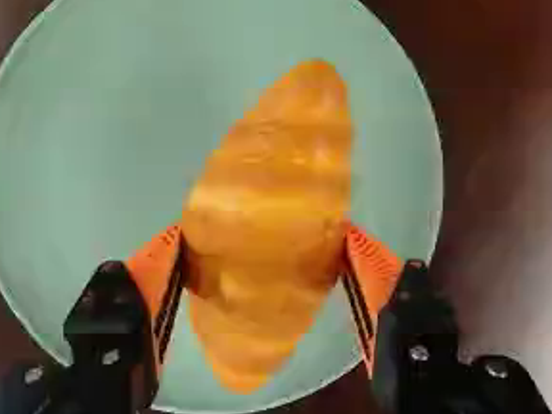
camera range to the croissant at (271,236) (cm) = 16
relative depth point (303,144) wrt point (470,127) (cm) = -10
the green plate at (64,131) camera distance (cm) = 25
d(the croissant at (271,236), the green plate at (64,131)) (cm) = 15
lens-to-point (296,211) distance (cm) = 16
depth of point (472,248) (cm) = 27
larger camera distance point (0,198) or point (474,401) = point (0,198)
